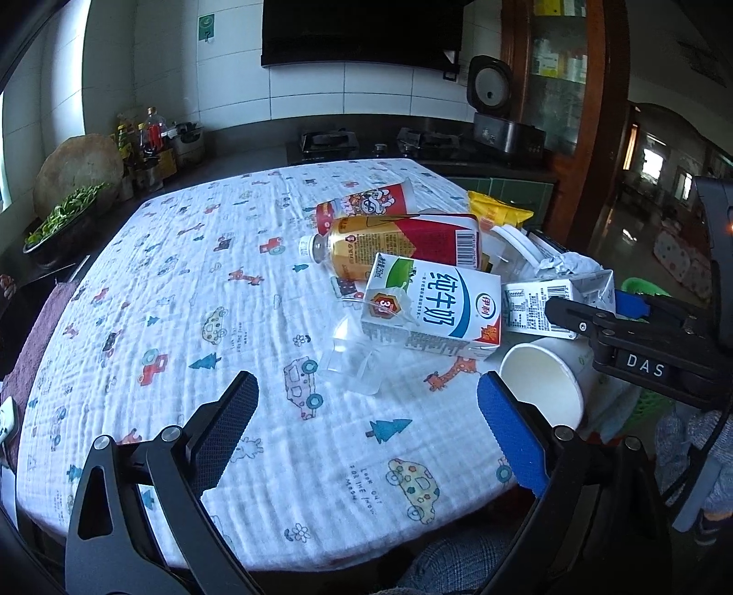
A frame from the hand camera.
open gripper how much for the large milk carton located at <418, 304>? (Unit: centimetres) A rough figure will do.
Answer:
Approximately 7 centimetres.
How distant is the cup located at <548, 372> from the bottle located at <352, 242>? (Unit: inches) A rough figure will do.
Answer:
That's roughly 8 inches.
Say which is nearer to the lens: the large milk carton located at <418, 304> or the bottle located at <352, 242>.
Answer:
The nearer one is the large milk carton.
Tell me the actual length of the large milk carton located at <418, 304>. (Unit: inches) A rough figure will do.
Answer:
I'd guess 4 inches.
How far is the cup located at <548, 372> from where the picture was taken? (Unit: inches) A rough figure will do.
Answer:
I'd say 6 inches.
